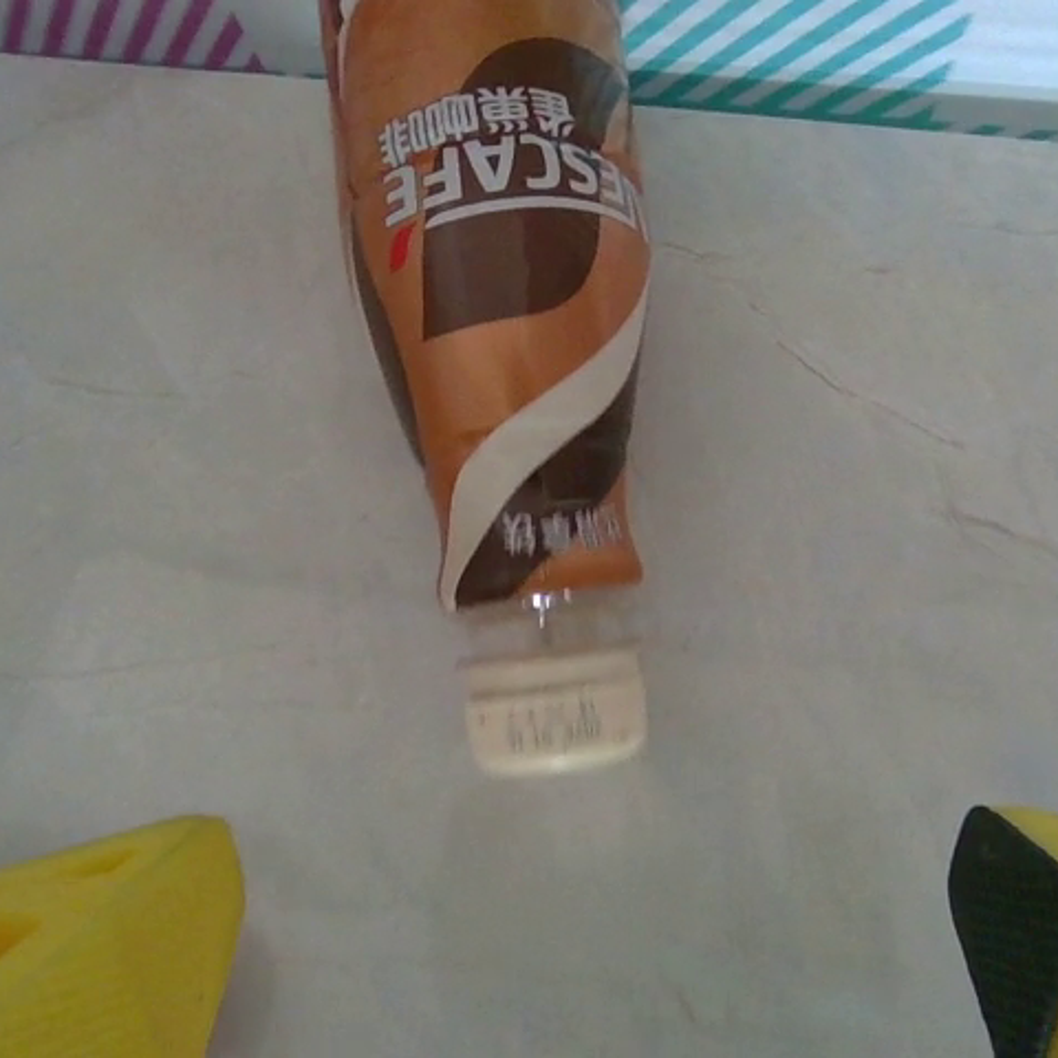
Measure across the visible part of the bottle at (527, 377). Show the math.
Real span ≈ 4.4 cm
Endpoints: (390, 390), (636, 368)
Apparent span = √((636 - 390)² + (390 - 368)²) = 247 px
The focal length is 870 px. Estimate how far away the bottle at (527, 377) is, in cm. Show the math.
Depth = focal length × real span / apparent span = 870 × 4.4 / 247 = 15.5 cm
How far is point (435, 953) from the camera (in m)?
0.164
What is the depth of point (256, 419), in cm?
19.6
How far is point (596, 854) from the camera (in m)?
0.165
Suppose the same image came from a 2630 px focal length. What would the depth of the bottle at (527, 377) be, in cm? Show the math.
Depth = focal length × real span / apparent span = 2630 × 4.4 / 247 = 46.9 cm
